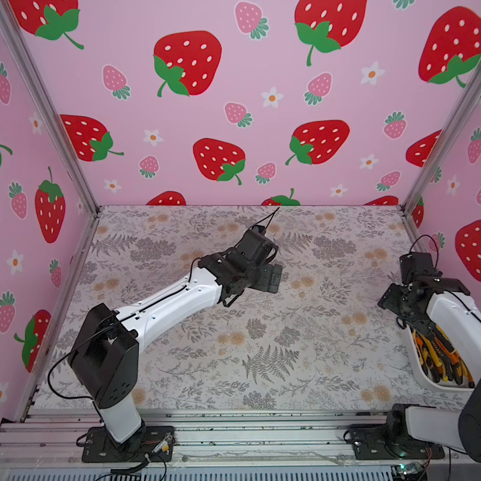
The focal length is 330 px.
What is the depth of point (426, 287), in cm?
61.0
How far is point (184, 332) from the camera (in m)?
0.928
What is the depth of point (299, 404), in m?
0.811
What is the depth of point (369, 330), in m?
0.935
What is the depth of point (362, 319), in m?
0.952
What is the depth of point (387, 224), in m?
1.193
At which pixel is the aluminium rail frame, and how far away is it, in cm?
(215, 450), 74.9 cm
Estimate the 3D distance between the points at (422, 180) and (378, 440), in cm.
84.4
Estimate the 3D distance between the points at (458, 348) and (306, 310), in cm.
47.4
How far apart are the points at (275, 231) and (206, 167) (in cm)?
32.9
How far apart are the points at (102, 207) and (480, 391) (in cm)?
120.1
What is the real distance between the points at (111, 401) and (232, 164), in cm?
84.2
